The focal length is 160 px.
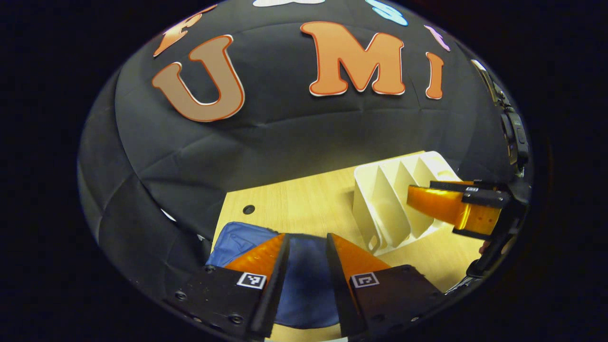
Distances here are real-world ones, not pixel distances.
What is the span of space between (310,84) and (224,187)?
608 mm

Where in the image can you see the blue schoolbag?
(304,285)

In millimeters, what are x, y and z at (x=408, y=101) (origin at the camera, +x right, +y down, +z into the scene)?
(411, -318, 420)

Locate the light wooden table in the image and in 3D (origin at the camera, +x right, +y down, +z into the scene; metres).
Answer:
(304, 209), at (0.004, 0.151, 0.549)

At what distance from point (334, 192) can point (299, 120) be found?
337 mm

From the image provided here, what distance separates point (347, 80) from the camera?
0.353 meters

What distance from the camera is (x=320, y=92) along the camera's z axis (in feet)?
1.249

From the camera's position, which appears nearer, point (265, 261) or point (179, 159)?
point (265, 261)

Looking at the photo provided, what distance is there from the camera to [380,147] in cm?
60.8

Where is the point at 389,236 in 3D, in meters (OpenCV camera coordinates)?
(0.267, 0.221, 0.378)

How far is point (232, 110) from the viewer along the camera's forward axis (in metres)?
0.375

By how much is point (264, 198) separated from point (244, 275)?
578 mm

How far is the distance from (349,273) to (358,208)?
0.381 m

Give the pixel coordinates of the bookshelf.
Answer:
(394,199)

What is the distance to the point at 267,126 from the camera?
18.07 inches

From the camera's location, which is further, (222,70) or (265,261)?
(222,70)

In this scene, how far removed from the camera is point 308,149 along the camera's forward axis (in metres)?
0.566

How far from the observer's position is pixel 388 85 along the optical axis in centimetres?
36.4

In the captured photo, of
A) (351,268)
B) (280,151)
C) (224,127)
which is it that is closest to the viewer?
(351,268)

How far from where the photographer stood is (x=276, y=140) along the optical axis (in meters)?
0.511
